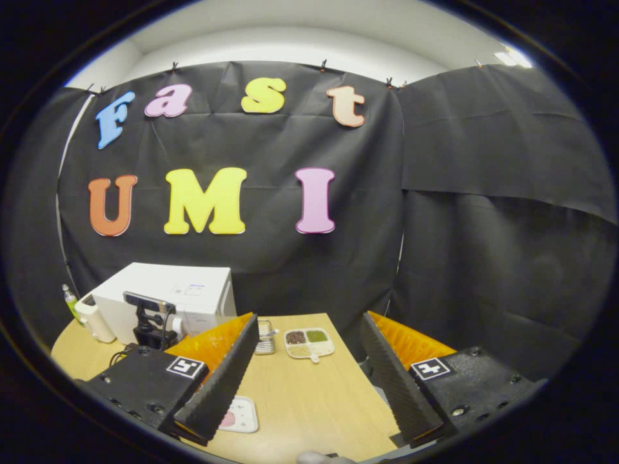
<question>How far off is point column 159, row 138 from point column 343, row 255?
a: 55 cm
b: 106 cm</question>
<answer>b</answer>
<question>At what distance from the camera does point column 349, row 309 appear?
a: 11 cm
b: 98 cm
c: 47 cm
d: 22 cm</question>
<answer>b</answer>
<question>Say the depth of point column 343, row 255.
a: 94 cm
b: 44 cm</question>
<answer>a</answer>
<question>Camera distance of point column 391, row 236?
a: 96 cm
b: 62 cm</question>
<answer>a</answer>
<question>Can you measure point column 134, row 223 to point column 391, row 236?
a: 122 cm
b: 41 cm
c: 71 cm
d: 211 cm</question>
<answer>a</answer>
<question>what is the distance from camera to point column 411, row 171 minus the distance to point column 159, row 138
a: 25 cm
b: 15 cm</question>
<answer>a</answer>
